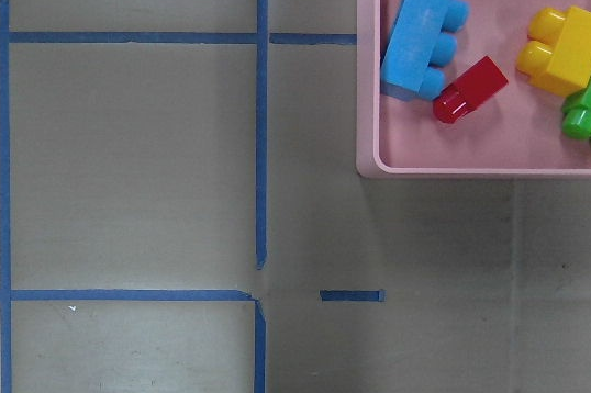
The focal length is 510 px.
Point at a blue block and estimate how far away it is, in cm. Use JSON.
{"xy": [420, 44], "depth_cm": 44.3}
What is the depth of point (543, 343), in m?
0.485
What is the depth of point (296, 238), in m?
0.477
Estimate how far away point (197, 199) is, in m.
0.474
